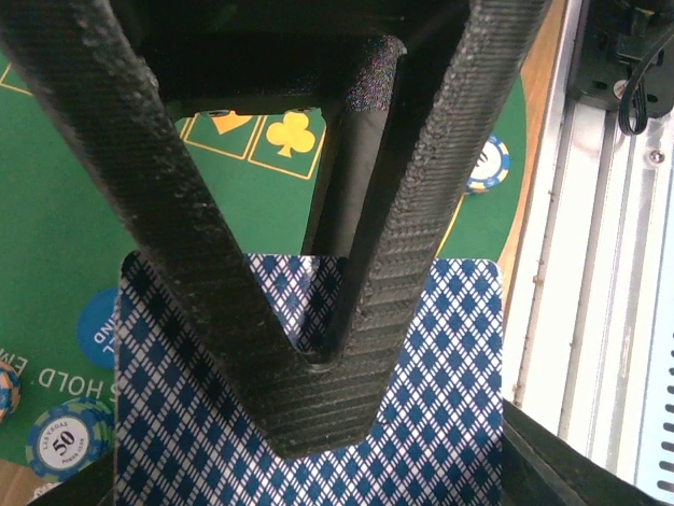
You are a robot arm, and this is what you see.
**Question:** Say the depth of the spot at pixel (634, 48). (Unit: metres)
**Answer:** The spot at pixel (634, 48) appears at a camera distance of 0.288 m.

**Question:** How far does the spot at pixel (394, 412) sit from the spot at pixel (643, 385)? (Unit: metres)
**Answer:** Taking depth into account, the spot at pixel (643, 385) and the spot at pixel (394, 412) are 0.263 m apart.

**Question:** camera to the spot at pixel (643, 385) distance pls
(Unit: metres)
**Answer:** The spot at pixel (643, 385) has a depth from the camera of 0.253 m.

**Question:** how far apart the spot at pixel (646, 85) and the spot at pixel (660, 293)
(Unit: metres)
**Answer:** The spot at pixel (646, 85) and the spot at pixel (660, 293) sit about 0.142 m from each other.

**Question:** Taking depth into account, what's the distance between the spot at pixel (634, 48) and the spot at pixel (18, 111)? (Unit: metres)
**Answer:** The spot at pixel (634, 48) and the spot at pixel (18, 111) are 0.420 m apart.

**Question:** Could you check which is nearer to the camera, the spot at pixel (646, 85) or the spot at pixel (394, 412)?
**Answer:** Of the spot at pixel (646, 85) and the spot at pixel (394, 412), the one in front from the camera's view is the spot at pixel (394, 412).

